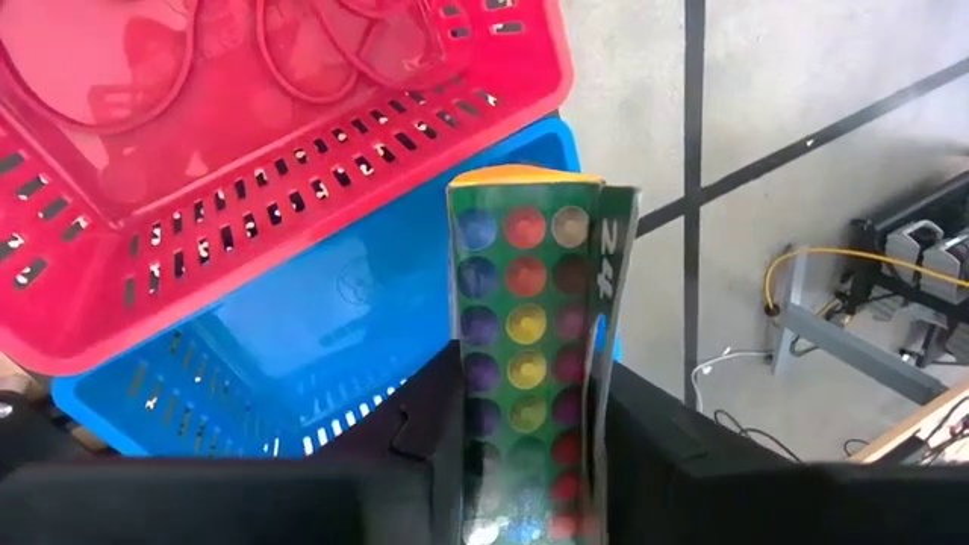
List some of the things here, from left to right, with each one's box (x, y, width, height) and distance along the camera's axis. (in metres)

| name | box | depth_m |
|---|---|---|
| red cable | [313, 0, 156, 91] | 0.164 |
| black metal equipment | [843, 171, 126, 197] | 2.164 |

